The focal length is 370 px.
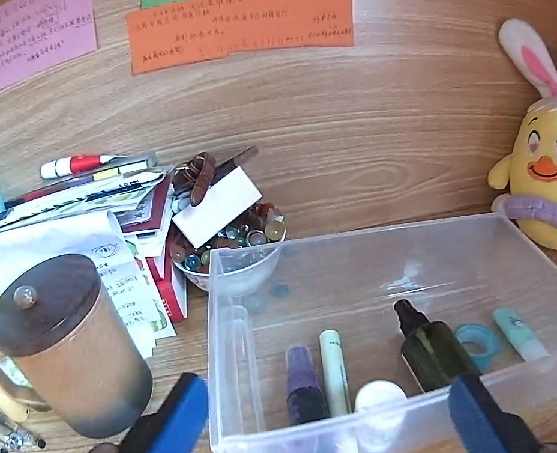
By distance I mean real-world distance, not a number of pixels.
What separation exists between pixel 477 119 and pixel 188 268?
36.6cm

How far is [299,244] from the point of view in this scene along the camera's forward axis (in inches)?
11.18

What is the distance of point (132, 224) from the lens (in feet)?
0.850

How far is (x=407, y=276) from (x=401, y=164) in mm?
148

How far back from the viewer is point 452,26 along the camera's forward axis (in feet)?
1.076

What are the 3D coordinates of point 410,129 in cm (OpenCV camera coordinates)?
(14.3, -11.2, 38.4)

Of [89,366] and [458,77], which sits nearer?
[89,366]

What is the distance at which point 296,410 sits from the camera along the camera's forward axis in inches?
8.14

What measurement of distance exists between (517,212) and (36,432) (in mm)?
516

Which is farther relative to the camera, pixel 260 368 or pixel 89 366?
pixel 260 368

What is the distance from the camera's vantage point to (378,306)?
313mm

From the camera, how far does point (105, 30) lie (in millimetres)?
279

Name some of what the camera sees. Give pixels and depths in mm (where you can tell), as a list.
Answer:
- mint tube [519,334]: 244 mm
- brown lidded mug [72,343]: 185 mm
- purple bottle [303,389]: 221 mm
- pale green tube [334,373]: 238 mm
- white cap [378,398]
- blue tape ring [477,343]

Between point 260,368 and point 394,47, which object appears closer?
point 260,368

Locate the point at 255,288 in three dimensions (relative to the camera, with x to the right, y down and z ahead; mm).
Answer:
(-19, 52, 311)

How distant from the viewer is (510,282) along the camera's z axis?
0.919ft

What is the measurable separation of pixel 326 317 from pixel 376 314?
0.146ft

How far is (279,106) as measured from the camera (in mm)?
351
